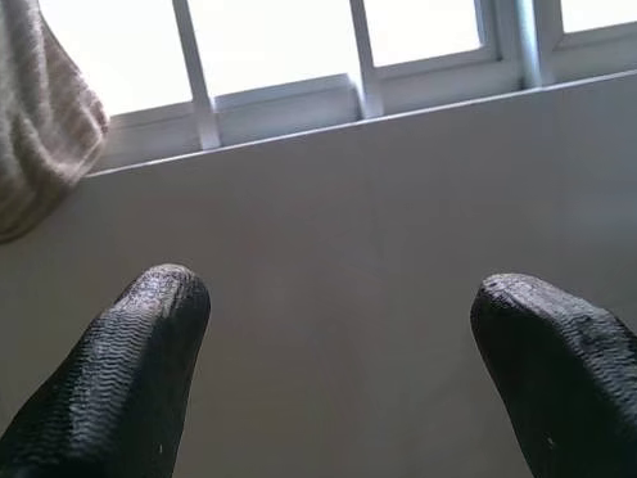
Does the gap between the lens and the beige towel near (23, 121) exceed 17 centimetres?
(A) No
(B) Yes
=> (B)
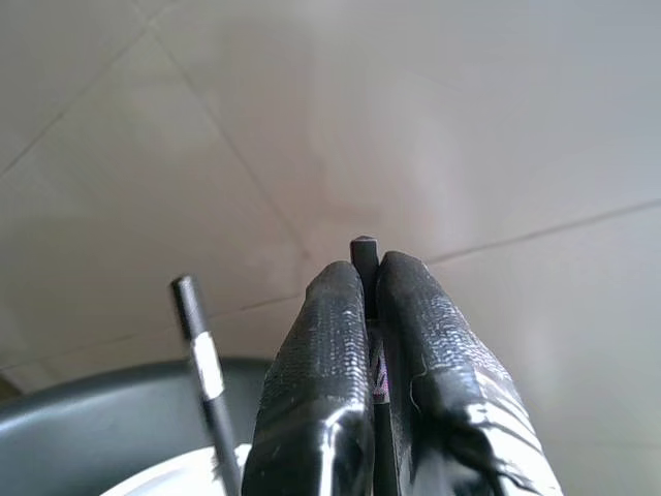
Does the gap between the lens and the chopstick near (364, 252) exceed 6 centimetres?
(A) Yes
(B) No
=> (A)
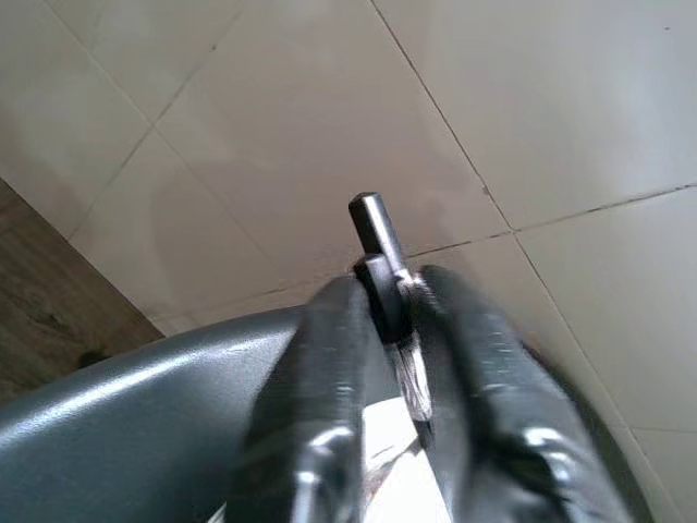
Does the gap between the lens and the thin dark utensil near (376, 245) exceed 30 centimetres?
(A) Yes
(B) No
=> (B)
